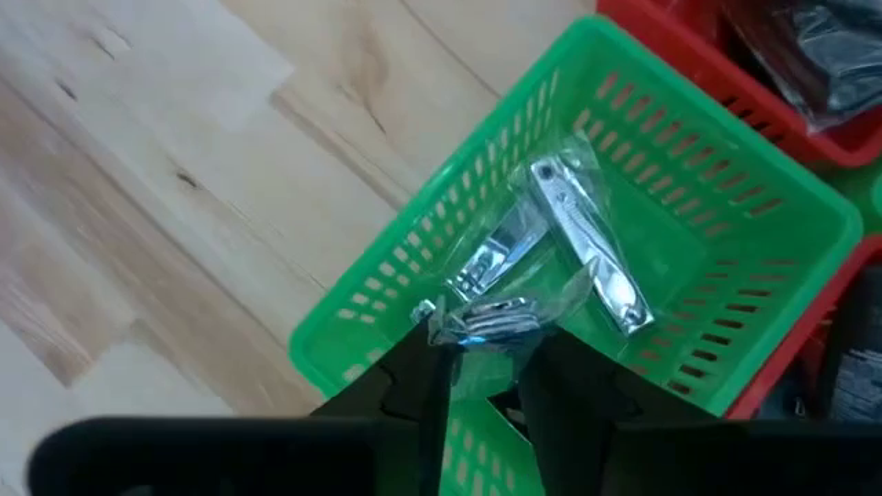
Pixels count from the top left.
Which side of the green basket at (739, 233) do I nudge, right or left, so it ends up closer to the middle of the image?
right
Should the camera swing left or right to bring the green basket at (739, 233) toward the centre of the view?
right
